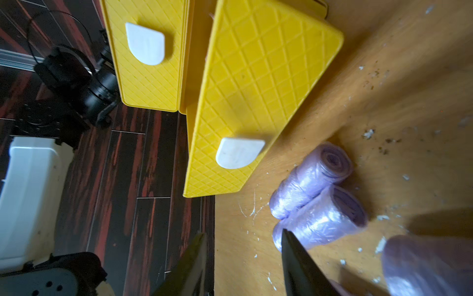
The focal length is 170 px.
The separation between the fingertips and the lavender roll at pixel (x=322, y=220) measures 0.080 metres.
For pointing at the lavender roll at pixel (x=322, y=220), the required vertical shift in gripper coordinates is down.
